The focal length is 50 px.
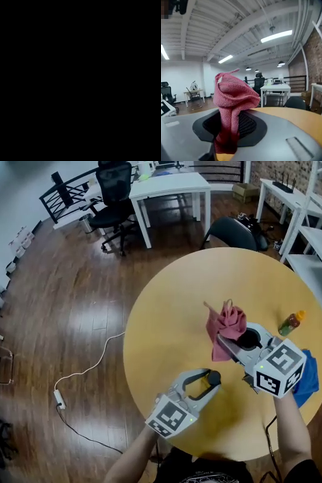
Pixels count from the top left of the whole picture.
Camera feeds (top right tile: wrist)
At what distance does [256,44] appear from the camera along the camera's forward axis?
277.6 centimetres

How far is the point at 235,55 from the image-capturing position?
3.835 metres

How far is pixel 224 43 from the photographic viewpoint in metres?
1.882

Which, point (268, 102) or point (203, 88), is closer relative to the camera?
point (268, 102)

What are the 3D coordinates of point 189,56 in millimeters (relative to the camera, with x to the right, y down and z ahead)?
(-3273, -1644, 2236)

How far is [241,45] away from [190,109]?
4182 mm

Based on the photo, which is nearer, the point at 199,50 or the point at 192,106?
the point at 192,106

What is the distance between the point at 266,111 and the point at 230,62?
17.766ft

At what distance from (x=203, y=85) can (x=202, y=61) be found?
171.8 cm

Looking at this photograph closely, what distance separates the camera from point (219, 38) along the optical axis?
1907 millimetres

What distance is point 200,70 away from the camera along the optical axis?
2.949 metres

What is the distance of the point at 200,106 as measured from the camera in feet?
6.258

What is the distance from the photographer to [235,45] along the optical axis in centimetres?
265.2

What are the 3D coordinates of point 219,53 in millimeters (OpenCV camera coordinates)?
(-1391, -1856, 3141)

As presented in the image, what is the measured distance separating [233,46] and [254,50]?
130.5 cm

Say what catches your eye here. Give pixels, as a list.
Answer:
- pink cloth (232,97)

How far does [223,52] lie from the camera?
3133 millimetres

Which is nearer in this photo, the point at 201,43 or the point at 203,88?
the point at 201,43
